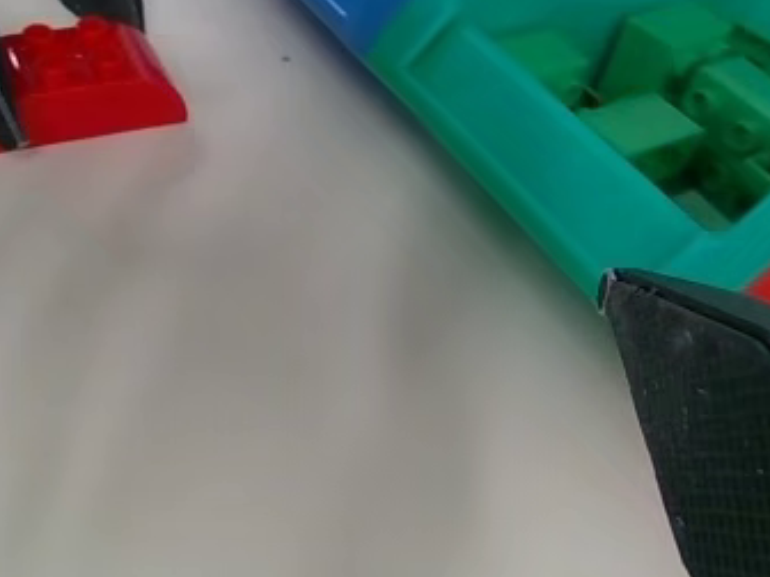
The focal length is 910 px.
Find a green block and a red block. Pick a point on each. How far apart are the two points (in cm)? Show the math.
Green block: at (642, 127), depth ≈ 23.9 cm
Red block: at (88, 81), depth ≈ 25.2 cm
Difference in the image plane ≈ 14.9 cm
Depth difference = 25.2 - 23.9 = 1.3 cm
Total distance = √(difference in the image plane² + depth difference²) = √(14.9² + 1.3²) = 15.0 cm
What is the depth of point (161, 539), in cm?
17.7
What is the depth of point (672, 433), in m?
0.09
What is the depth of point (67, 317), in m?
0.21
